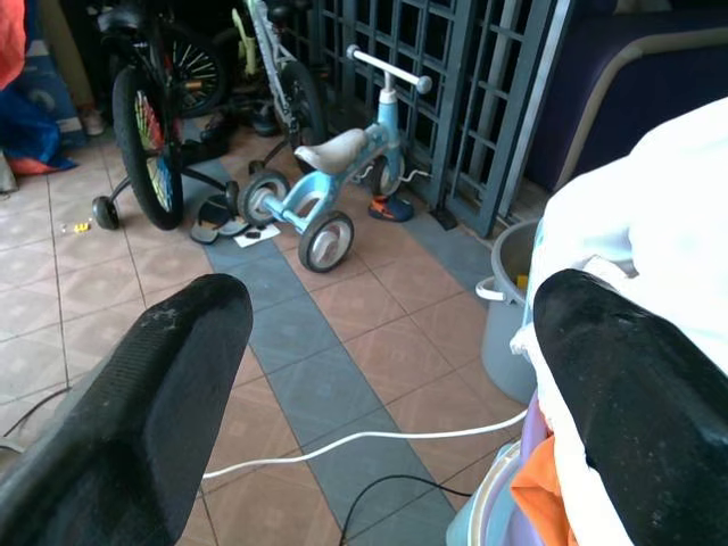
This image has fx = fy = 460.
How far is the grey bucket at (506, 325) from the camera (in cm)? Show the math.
Actual span ~ 34.3 cm
Endpoints: (505, 391), (508, 228)
Span in pixels = sqrt((508 - 505)**2 + (391 - 228)**2) = 163 px
Distance from the camera = focal length * actual span / span in pixels = 460 * 34.3 / 163 = 96.8 cm
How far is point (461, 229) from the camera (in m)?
1.36
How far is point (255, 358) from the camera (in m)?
1.03
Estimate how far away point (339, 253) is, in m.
1.21
